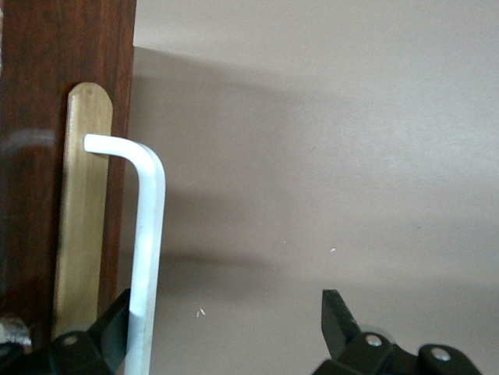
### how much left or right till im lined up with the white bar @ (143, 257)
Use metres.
0.035 m to the left.

